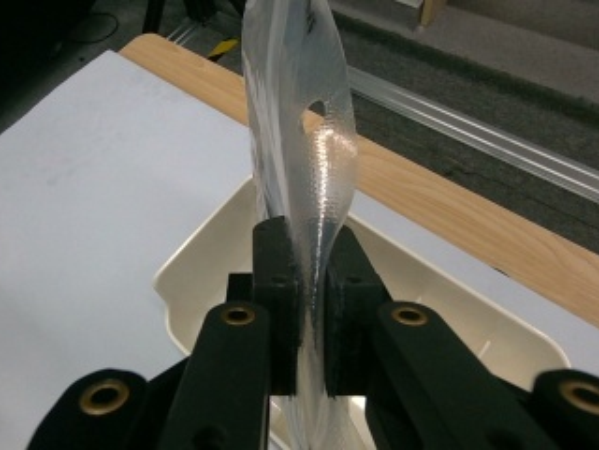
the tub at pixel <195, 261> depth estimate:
29.4cm
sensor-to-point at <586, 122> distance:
115.2cm
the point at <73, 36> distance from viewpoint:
152.2cm
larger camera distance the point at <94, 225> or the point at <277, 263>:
the point at <94, 225>
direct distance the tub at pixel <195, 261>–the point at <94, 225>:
17.0cm
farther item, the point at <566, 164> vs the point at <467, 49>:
the point at <467, 49>
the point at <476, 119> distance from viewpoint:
118.9cm
